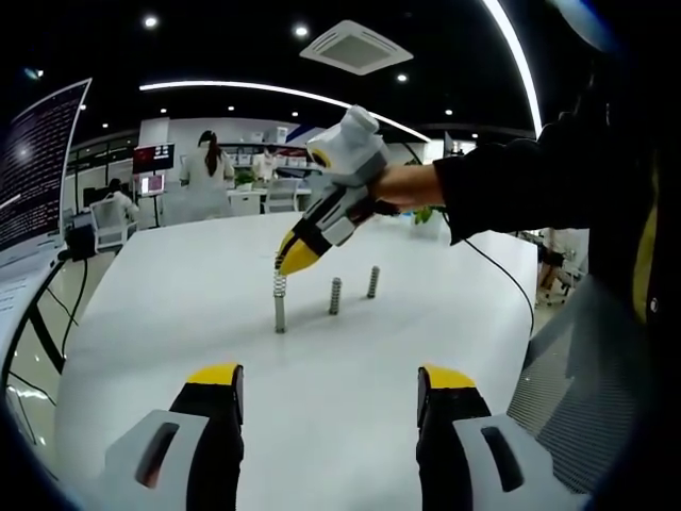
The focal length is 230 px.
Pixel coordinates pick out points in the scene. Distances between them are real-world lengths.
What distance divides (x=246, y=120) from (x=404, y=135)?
4200 mm

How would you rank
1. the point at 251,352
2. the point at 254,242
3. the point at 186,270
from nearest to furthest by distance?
the point at 251,352 → the point at 186,270 → the point at 254,242

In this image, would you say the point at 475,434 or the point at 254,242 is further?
the point at 254,242

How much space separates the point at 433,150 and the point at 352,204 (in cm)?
617.4

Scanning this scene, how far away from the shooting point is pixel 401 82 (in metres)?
2.912

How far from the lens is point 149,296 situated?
314 millimetres

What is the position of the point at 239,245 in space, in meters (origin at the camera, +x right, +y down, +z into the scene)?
(-0.284, -0.059, 0.629)

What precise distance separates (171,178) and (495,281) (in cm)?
577.4

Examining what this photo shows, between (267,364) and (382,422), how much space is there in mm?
140

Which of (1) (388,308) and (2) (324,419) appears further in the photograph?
(1) (388,308)

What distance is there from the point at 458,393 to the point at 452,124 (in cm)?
559.3

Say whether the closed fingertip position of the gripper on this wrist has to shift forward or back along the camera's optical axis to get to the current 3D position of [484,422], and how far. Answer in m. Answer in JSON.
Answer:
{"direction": "back", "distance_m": 0.066}

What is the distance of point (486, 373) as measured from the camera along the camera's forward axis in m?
0.219

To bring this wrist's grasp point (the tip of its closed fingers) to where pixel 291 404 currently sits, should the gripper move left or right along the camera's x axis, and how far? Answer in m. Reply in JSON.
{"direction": "left", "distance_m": 0.046}

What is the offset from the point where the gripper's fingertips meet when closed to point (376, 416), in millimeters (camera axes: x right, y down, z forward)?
(36, 86, 62)

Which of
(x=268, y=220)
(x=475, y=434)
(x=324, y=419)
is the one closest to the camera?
(x=475, y=434)

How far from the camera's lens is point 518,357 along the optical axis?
0.775ft

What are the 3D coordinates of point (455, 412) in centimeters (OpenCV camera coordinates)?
(4.5, 5.4, 6.1)

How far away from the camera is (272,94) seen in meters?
3.759

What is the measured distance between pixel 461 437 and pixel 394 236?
85.9 centimetres

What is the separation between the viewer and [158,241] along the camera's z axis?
2.041 ft

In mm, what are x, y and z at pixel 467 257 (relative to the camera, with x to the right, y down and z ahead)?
(472, -29, 701)

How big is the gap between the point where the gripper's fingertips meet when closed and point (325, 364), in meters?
0.139

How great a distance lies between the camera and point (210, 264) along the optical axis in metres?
0.476

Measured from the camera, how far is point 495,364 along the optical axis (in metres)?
0.231

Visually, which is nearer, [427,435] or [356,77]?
[427,435]

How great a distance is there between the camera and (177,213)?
38.96 inches
